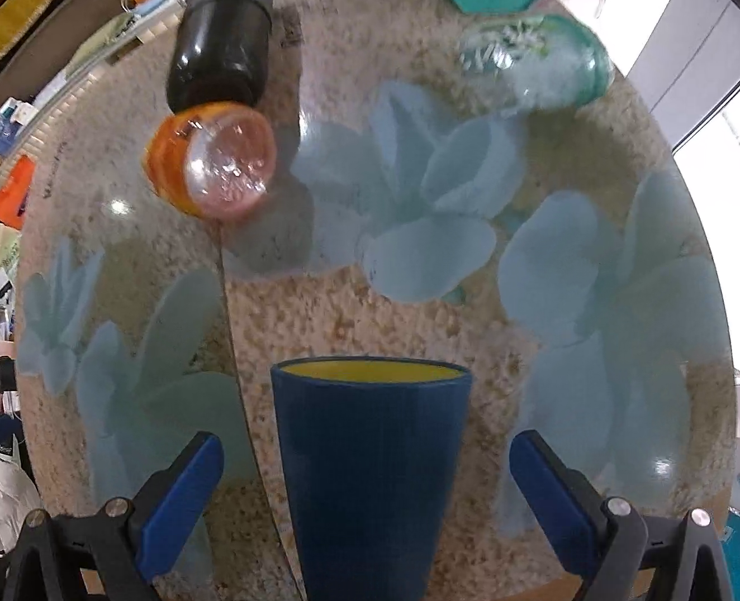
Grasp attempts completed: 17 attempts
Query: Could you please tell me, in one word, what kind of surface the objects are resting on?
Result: Table
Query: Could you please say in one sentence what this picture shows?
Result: A gripper with two fingers reaches toward a dark blue cup with a yellow inside, on a flower-patterned surface with a few other containers further back.
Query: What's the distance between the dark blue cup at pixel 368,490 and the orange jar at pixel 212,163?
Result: Approximately 15.5 centimeters.
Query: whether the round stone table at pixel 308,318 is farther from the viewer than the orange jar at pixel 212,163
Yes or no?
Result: yes
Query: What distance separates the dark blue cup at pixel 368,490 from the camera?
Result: About 9.4 centimeters.
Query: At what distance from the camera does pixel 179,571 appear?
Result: I'd estimate 16.3 centimeters.
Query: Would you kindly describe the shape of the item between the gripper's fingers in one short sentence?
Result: It is a tall, tapered form that is wider at its open top than at its base.
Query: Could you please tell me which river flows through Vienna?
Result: The Danube flows through Vienna.
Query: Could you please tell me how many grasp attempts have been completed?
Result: 17 attempts
